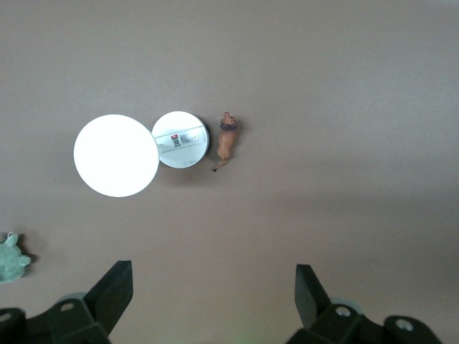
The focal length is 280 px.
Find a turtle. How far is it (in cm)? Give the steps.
Position in the image: (13, 261)
Endpoints: (15, 233), (15, 279)
Size in the image = 279 - 233 = 46 px
Real size ≈ 10.6 cm
Depth = focal length × real size / size in the image = 280 × 10.6 / 46 = 64.5 cm
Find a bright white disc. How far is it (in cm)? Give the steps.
Position in the image: (115, 150)
Endpoints: (74, 155), (158, 155)
Size in the image = 158 - 74 = 84 px
Real size ≈ 11.4 cm
Depth = focal length × real size / size in the image = 280 × 11.4 / 84 = 38.0 cm
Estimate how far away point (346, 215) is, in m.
0.625
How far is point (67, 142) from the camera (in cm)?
61.2
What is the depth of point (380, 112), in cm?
58.9
